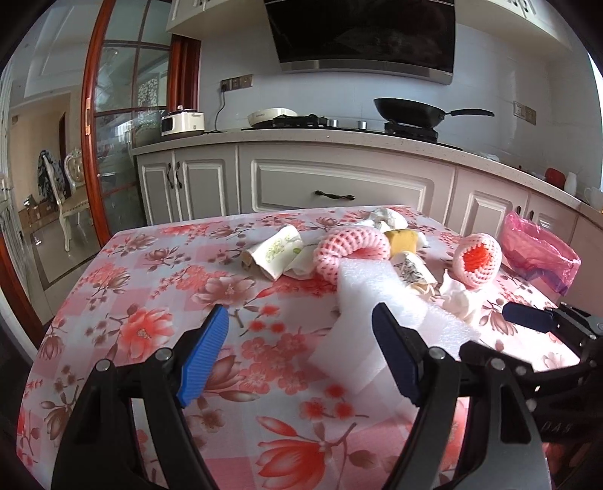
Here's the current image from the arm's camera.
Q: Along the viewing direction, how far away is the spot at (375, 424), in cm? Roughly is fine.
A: 14 centimeters
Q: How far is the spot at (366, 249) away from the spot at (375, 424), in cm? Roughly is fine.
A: 20 centimeters
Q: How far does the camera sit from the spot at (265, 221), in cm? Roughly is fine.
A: 49 centimeters
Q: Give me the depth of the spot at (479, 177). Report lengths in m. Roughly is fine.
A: 0.52 meters
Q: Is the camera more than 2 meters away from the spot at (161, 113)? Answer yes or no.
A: No
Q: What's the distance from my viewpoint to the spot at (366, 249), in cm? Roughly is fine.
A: 28 centimeters
